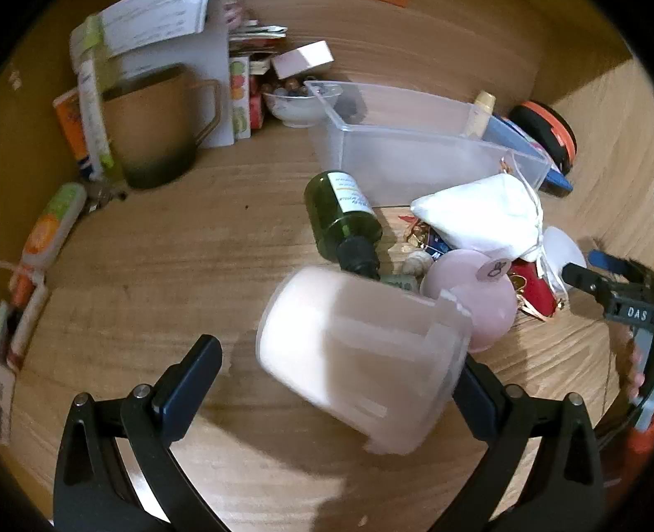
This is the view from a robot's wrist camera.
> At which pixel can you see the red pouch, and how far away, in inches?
(536, 286), 6.2 inches
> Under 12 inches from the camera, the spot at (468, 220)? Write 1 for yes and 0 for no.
1
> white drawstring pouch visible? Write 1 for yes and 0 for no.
1
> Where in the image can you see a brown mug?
(158, 128)
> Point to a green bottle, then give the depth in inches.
(343, 213), 5.5 inches
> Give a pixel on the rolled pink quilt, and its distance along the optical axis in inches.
Not found
